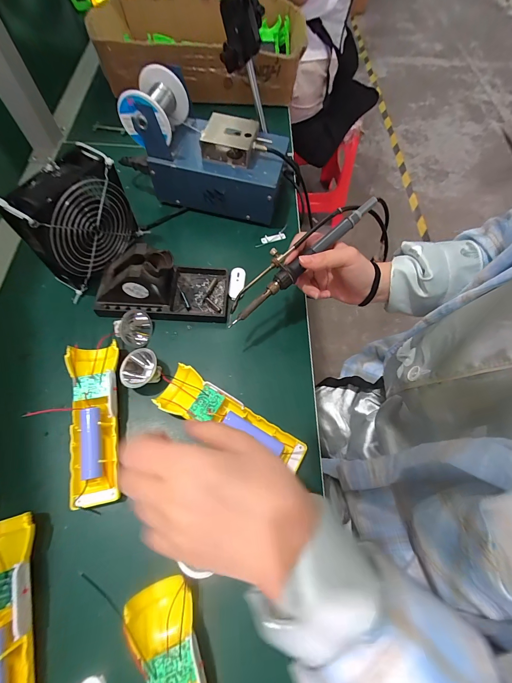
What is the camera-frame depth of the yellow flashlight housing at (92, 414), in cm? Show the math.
Edges: (91, 348), (97, 506)
Actual span parallel to the image plane ≈ 16.3 cm
Apparent span = √((97 - 91)² + (506 - 348)²) = 158 px
Focal length ≈ 300 px
Depth = focal length · actual span / apparent span = 300 · 16.3 / 158 = 30.9 cm
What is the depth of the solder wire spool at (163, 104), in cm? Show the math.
Edges: (180, 79), (130, 136)
Actual span parallel to the image plane ≈ 9.8 cm
Apparent span = √((180 - 130)² + (136 - 79)²) = 76 px
Depth = focal length · actual span / apparent span = 300 · 9.8 / 76 = 38.7 cm
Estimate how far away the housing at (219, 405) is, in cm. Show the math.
Edges: (168, 384), (306, 453)
Actual span parallel to the image plane ≈ 16.3 cm
Apparent span = √((306 - 168)² + (453 - 384)²) = 154 px
Depth = focal length · actual span / apparent span = 300 · 16.3 / 154 = 31.8 cm
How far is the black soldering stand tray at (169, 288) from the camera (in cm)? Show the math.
Edges: (101, 279), (228, 286)
Actual span parallel to the image plane ≈ 15.5 cm
Apparent span = √((228 - 101)² + (286 - 279)²) = 127 px
Depth = focal length · actual span / apparent span = 300 · 15.5 / 127 = 36.6 cm
